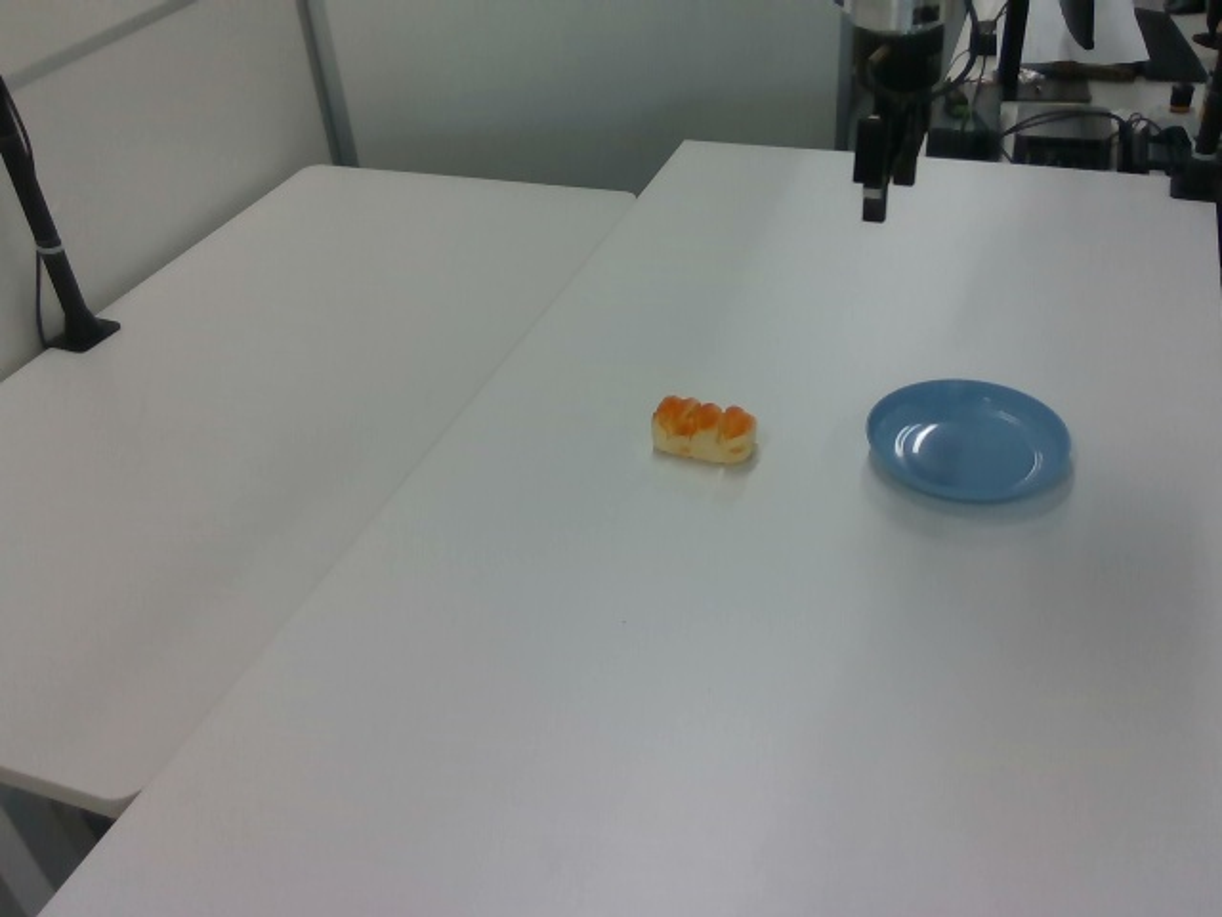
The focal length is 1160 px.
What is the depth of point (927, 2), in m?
0.978
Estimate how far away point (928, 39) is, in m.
1.008
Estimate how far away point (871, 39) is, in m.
1.023
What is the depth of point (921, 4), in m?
0.977
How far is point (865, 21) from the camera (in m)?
1.001
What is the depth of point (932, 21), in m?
0.989
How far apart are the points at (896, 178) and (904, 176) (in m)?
0.008
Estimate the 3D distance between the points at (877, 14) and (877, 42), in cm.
2.8
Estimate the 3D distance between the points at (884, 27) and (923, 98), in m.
0.138
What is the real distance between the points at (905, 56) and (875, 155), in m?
0.086
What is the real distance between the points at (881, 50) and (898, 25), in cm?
3.0
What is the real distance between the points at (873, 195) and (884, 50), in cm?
12.6
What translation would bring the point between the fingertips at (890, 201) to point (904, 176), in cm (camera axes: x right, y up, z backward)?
1.9, 3.0, -2.6
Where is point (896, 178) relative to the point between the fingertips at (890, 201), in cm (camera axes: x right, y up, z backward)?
1.3, 3.0, -3.1
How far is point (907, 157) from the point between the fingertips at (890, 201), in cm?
5.2
